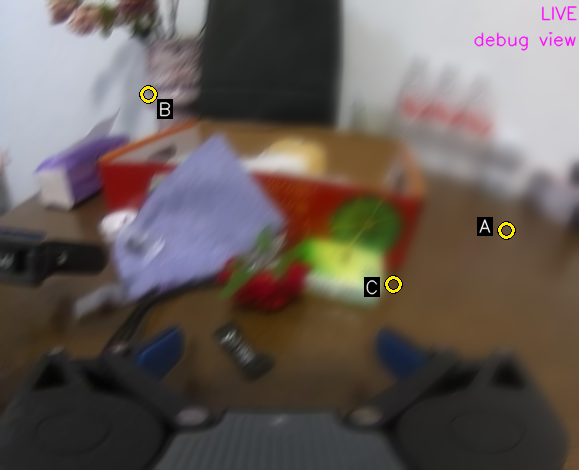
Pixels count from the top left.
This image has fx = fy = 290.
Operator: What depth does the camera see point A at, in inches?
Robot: 13.7
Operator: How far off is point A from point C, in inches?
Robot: 10.4
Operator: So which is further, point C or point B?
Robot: point B
